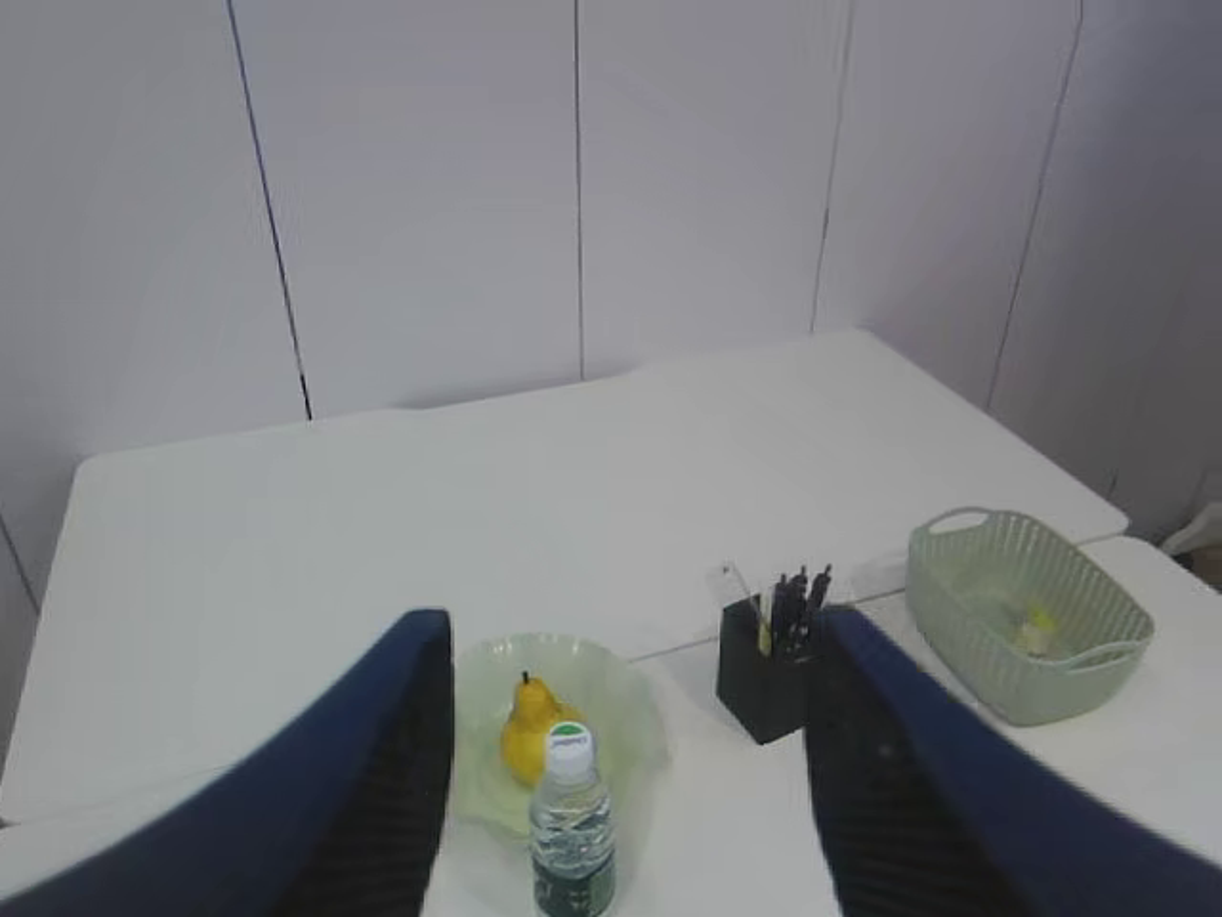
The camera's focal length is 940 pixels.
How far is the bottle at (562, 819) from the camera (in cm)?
63.9
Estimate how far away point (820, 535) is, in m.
1.09
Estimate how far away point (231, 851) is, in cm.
6.9
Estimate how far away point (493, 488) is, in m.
1.19
